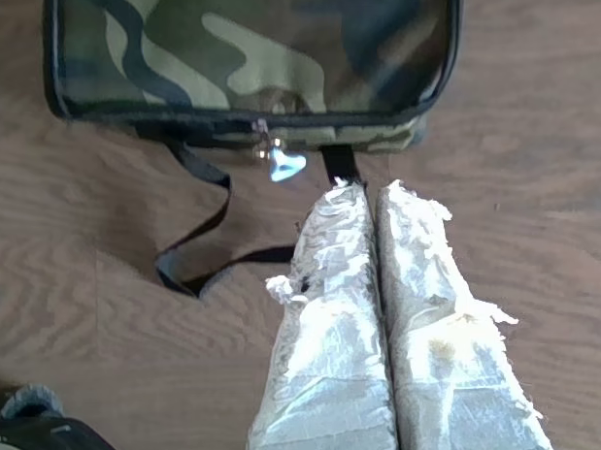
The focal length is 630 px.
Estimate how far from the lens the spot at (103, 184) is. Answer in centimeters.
Somewhere near 65.1 cm.
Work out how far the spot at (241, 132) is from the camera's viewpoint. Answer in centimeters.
That's 49.2 cm.
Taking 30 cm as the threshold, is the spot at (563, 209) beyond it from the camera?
Yes
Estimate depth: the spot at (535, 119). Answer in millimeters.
609 mm.
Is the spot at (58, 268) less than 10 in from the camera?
No
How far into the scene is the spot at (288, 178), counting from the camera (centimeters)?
It's 62.9 cm away.
